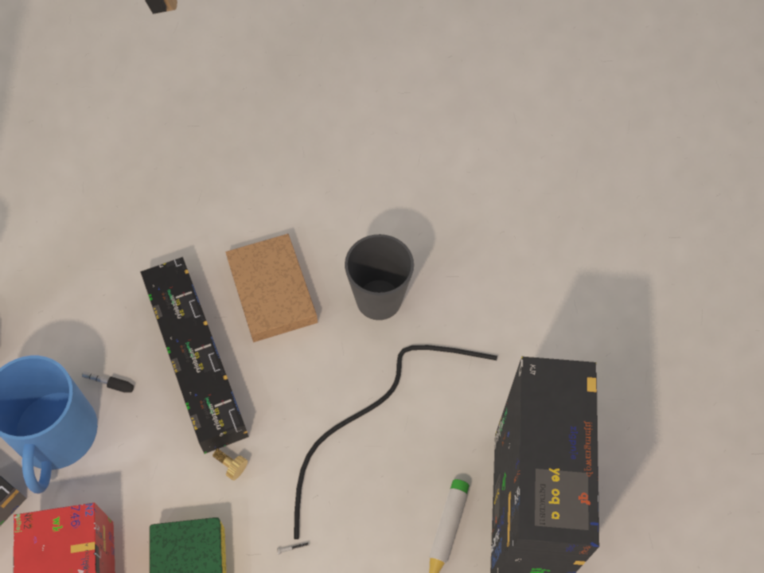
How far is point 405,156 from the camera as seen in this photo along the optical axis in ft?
3.798

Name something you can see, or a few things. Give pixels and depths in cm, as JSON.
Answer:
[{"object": "plug", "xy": [111, 382], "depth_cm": 101.4}]

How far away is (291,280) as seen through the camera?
106.0 centimetres

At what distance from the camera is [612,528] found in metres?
0.962

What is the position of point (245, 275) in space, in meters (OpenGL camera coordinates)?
(-0.146, 0.011, -1.062)

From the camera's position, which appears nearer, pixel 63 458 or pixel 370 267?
pixel 63 458

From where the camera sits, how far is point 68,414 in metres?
0.919

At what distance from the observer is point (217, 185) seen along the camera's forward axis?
3.733 feet

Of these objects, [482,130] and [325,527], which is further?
[482,130]

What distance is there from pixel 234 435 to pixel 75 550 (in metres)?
0.184

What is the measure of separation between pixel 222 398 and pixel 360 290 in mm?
173

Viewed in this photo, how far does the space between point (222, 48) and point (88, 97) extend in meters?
0.173

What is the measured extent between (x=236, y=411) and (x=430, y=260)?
0.901 feet

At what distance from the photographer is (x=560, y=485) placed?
77.3 centimetres

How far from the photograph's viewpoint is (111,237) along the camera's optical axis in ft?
3.626

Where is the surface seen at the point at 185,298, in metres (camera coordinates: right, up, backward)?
(-0.204, -0.012, -1.030)

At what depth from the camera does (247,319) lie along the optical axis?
40.88 inches

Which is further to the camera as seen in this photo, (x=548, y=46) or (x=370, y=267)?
(x=548, y=46)
